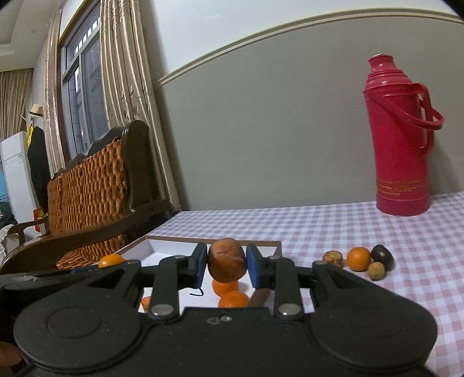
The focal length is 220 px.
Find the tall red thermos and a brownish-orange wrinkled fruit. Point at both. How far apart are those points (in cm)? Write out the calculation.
Tall red thermos: pixel (401, 139), depth ≈ 32.3 cm
Brownish-orange wrinkled fruit: pixel (226, 263), depth ≈ 12.4 cm
Gap in the image plane ≈ 39.0 cm
Depth gap = 32.3 - 12.4 = 19.9 cm
Distance = sqrt(gap in the image plane^2 + depth gap^2) = sqrt(39.0^2 + 19.9^2) = 43.8 cm
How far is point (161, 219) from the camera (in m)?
0.797
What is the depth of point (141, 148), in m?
0.777
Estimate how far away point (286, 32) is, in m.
0.491
